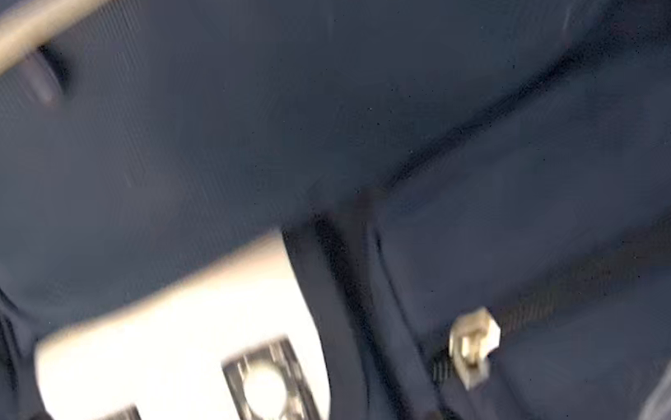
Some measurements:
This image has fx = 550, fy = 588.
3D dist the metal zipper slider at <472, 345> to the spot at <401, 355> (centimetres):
2.4
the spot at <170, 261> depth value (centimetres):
20.2
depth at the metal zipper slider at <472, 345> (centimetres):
20.9
